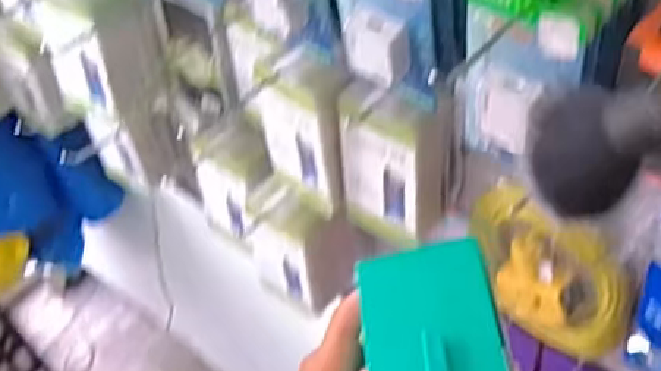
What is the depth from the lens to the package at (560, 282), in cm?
84.1
